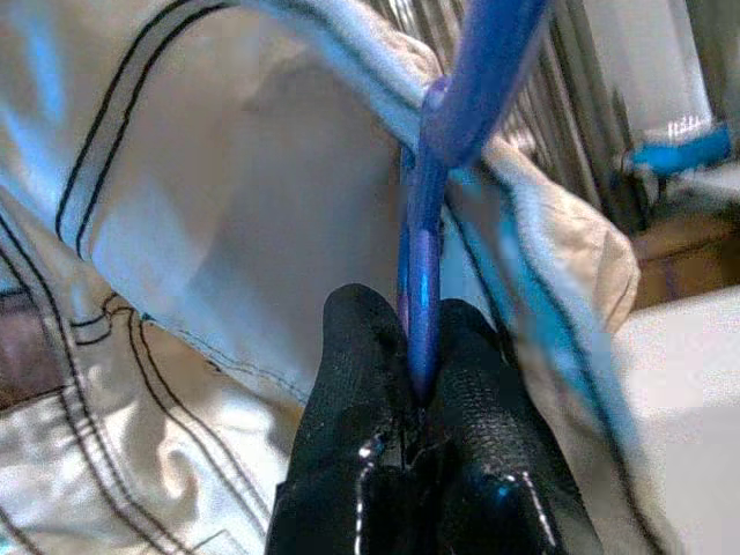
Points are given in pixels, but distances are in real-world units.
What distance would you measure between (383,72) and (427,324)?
4.1 centimetres

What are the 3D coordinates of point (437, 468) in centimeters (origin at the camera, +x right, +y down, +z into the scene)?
(0.8, 2.5, 6.0)

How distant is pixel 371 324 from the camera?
0.076 m

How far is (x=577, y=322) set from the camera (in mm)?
74

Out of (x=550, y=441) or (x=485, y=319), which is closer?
(x=550, y=441)

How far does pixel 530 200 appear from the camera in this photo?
3.14 inches

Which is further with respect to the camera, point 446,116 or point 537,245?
point 537,245

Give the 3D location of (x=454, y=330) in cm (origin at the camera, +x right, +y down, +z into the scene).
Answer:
(1.3, 0.9, 7.5)

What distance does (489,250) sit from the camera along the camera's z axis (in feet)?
0.291

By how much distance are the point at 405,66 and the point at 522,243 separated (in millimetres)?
35

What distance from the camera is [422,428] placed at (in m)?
0.063

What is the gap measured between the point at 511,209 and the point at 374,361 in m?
0.036

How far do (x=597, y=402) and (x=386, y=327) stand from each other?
0.035m

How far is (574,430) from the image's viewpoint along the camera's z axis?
0.257ft

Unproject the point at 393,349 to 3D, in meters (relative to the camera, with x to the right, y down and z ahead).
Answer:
(0.003, 0.012, 0.072)

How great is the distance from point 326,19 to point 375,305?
49 millimetres

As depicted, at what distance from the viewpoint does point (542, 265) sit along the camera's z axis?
0.256ft

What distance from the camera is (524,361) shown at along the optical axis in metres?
0.086

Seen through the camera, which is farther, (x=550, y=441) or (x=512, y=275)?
(x=512, y=275)

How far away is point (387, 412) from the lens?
0.061m
